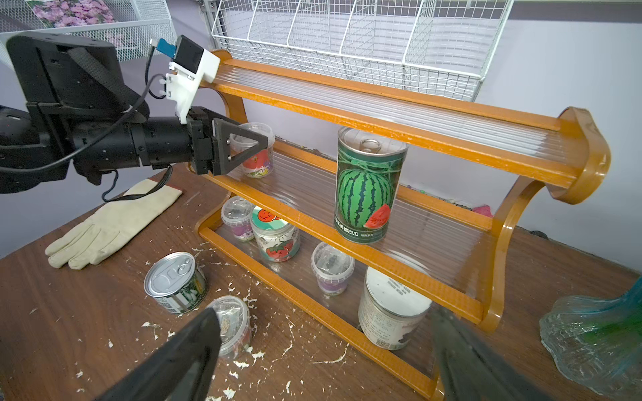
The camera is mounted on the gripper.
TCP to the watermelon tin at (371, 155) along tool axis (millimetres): 141
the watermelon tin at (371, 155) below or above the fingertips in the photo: above
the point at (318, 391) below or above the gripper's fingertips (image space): below
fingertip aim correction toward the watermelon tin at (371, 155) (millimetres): right by 44, up by 25
